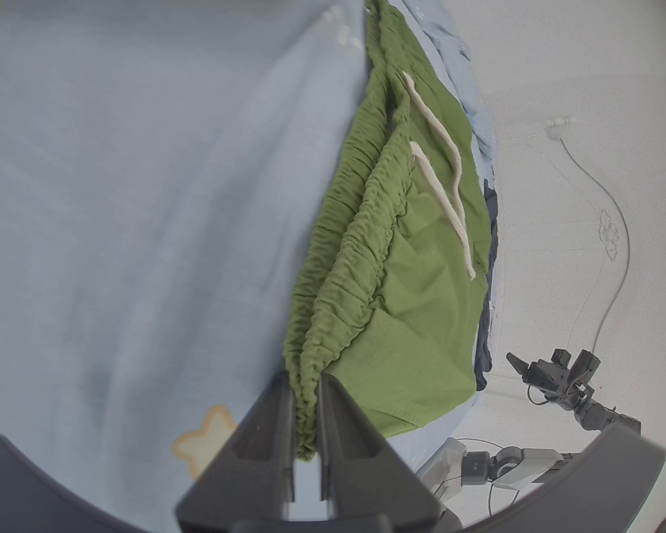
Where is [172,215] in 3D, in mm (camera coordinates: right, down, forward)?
(-47, -15, 55)

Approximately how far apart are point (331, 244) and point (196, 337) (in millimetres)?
65

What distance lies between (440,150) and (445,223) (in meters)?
0.063

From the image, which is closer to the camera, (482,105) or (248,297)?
(248,297)

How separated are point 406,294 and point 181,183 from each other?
0.115 m

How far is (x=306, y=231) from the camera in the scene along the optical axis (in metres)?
0.096

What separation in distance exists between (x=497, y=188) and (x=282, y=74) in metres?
1.310

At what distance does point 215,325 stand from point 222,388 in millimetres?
24

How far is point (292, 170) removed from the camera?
0.090 meters

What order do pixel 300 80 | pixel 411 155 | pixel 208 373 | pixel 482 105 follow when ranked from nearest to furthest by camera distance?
pixel 208 373, pixel 300 80, pixel 411 155, pixel 482 105

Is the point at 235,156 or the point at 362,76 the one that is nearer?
the point at 235,156

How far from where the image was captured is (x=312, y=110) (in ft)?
0.319

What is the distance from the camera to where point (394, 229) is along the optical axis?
0.375 ft

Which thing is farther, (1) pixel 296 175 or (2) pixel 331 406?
(1) pixel 296 175

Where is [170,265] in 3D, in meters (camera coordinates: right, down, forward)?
(-0.048, 0.000, 0.055)

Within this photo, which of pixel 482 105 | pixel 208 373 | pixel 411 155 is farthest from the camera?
pixel 482 105

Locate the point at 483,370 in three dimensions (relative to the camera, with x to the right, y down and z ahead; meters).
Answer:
(0.435, 0.296, 0.551)

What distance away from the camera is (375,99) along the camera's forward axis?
0.392 ft

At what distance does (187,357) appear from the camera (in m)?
0.059

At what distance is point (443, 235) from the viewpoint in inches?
6.42

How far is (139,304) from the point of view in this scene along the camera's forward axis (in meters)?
0.049

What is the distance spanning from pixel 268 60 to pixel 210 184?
6.9 cm

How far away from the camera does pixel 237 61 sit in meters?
0.065
